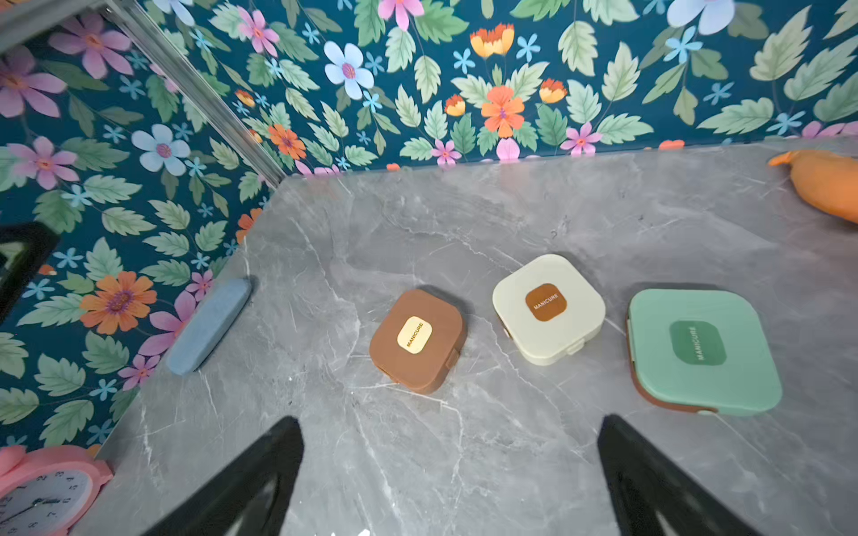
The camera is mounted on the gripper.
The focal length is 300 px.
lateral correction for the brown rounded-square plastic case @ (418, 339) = Left.
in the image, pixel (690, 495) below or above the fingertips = Below.
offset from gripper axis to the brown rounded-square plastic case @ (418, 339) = Left: 0.025 metres, then down: 0.160 metres.
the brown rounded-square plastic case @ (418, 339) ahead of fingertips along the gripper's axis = 0.234 metres.
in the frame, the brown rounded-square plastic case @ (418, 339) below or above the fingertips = Above.
